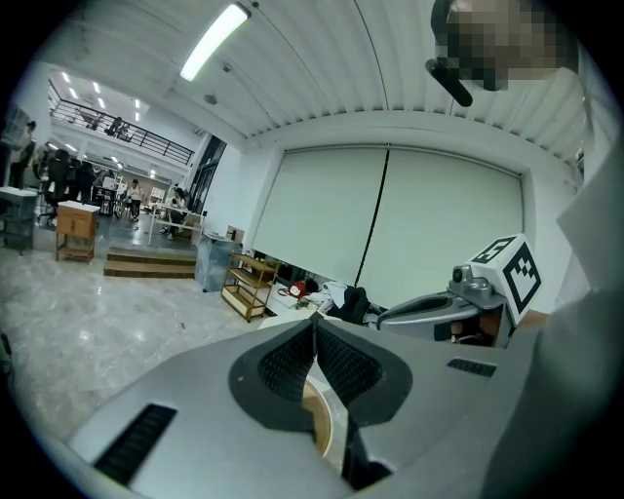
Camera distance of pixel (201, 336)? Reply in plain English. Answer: Seen from the camera, pixel (201, 336) lies at a depth of 104.9 centimeters.
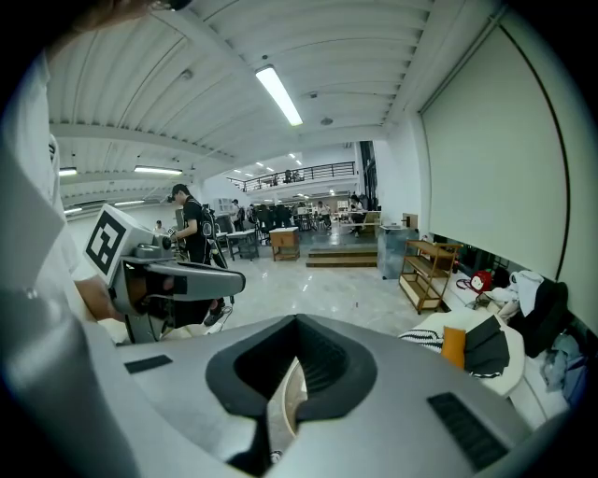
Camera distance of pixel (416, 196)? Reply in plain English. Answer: Seen from the camera, pixel (416, 196) lies at a depth of 170.9 centimeters.
